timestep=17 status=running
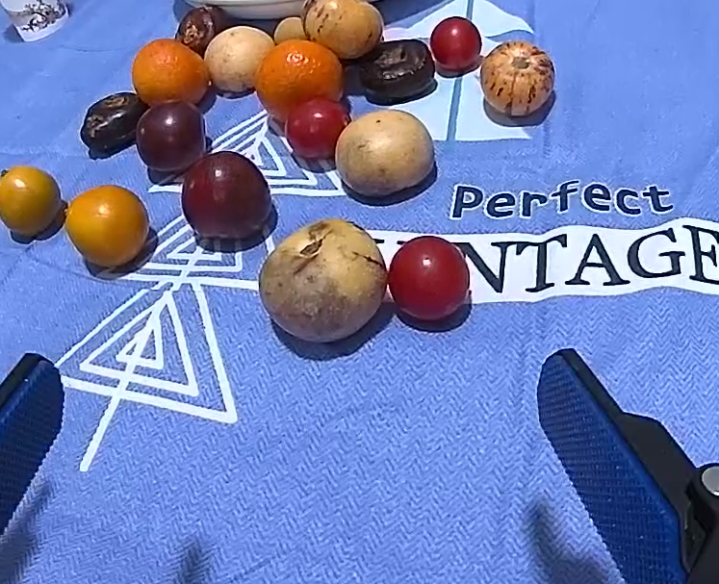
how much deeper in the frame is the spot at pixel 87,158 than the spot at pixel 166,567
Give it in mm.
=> 149
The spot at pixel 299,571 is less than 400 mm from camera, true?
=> Yes
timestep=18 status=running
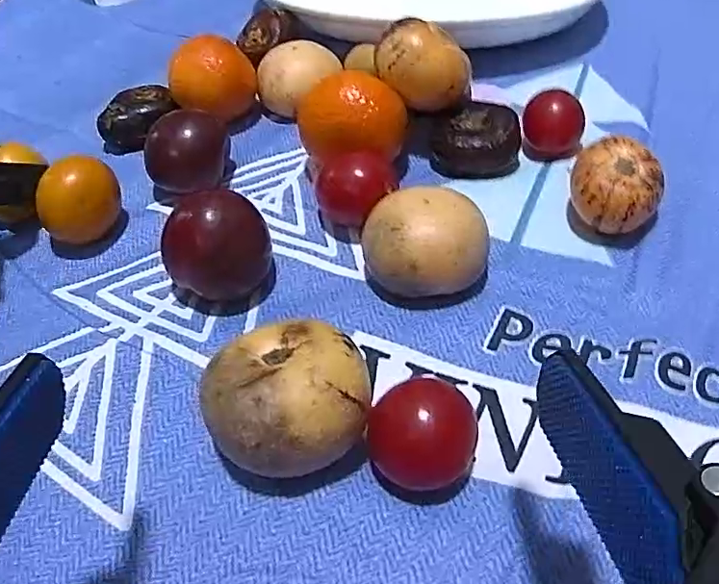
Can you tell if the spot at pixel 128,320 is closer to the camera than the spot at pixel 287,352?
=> No
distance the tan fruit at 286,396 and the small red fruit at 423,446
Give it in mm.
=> 37
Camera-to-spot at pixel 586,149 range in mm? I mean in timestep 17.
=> 264
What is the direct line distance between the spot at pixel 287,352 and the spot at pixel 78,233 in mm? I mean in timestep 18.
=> 121
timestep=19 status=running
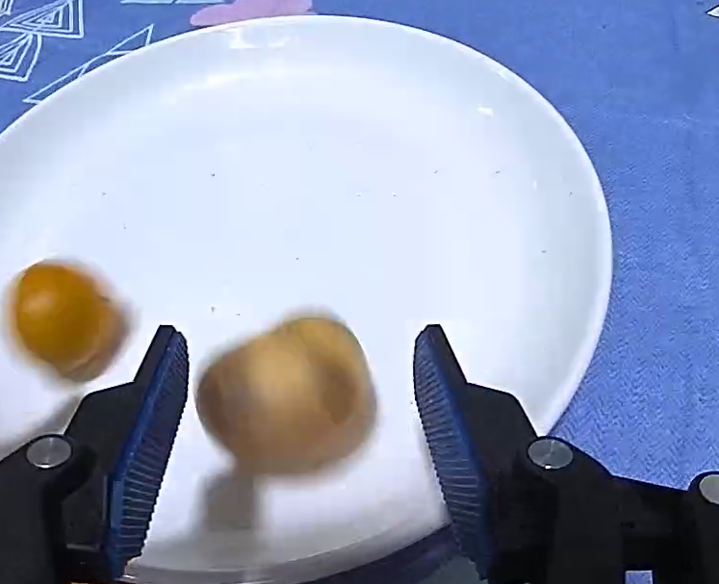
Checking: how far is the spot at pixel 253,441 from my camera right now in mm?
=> 145
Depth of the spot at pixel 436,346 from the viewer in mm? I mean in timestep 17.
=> 215
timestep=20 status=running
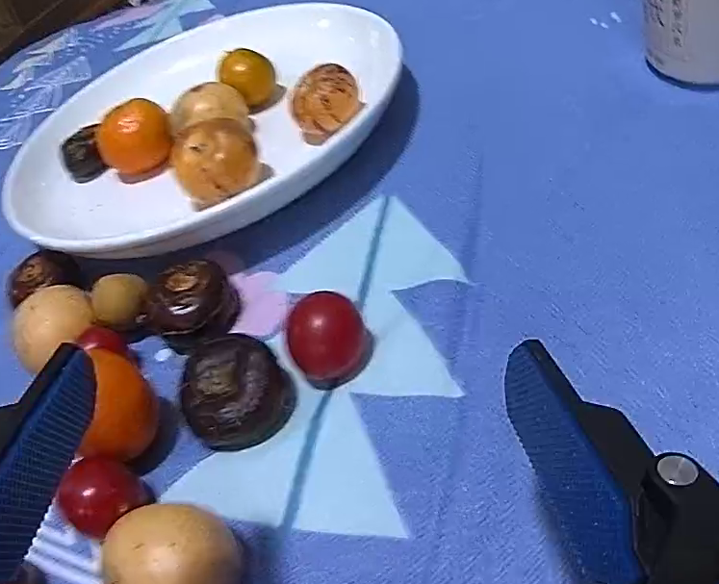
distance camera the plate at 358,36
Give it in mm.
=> 350
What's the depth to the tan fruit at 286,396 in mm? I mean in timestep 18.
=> 145
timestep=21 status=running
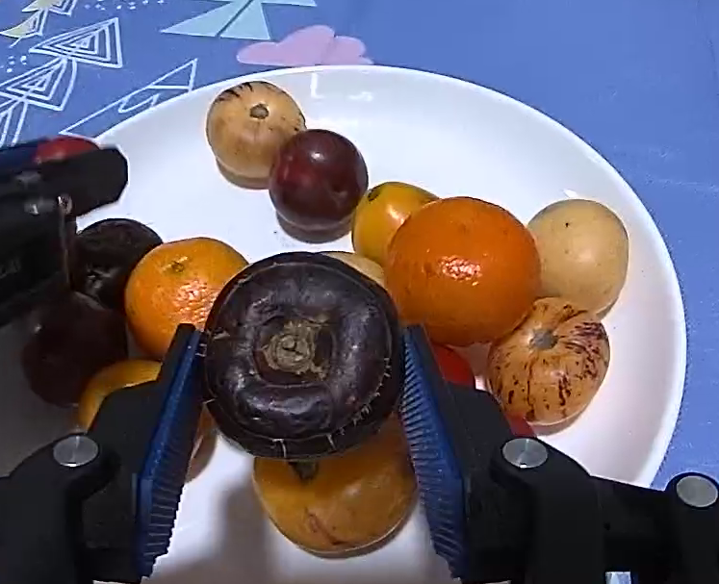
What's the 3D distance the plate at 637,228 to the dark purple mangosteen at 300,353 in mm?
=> 147
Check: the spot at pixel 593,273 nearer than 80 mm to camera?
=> No
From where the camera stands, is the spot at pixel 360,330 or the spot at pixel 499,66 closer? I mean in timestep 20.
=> spot at pixel 360,330
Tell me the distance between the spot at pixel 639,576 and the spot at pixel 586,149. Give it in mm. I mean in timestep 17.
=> 227
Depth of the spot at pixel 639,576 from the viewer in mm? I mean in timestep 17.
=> 76
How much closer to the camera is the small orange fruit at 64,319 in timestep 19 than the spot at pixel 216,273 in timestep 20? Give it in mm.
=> 76
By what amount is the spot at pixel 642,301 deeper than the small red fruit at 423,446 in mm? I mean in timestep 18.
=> 51
